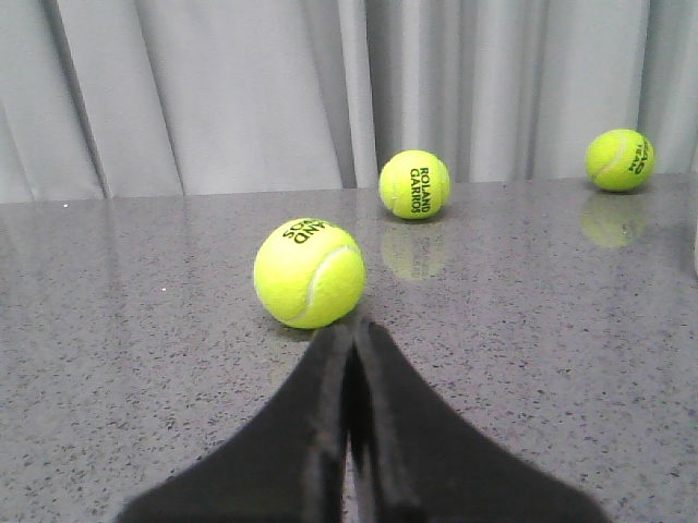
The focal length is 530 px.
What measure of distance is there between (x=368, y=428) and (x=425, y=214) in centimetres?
42.8

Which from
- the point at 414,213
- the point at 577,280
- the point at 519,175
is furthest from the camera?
the point at 519,175

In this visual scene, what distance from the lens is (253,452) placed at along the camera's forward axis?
0.068 metres

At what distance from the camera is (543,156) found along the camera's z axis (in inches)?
25.96

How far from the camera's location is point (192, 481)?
0.061 metres

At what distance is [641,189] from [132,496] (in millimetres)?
562

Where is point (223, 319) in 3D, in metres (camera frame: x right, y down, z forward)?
(-0.082, 0.053, 0.347)

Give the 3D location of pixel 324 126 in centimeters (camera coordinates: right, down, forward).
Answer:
(-3.0, -13.0, 63.0)

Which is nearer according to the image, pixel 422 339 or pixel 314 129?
pixel 422 339

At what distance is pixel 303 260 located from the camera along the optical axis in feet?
0.971

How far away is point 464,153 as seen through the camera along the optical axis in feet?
2.144

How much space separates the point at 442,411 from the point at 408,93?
566 mm

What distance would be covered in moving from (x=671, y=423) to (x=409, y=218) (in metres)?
0.306

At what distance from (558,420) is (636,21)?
51.8cm

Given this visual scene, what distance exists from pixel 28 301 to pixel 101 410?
171 millimetres

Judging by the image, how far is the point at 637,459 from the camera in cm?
21.7

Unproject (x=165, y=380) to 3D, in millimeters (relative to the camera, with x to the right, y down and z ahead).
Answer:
(-98, 76, 286)

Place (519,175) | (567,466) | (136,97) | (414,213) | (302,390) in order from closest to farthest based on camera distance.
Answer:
(302,390), (567,466), (414,213), (136,97), (519,175)

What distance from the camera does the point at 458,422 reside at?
0.255ft

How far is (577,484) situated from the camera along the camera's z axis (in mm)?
207

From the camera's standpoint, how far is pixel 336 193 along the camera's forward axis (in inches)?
24.86

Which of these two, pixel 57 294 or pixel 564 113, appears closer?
pixel 57 294

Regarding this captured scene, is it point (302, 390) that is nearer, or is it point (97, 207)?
point (302, 390)
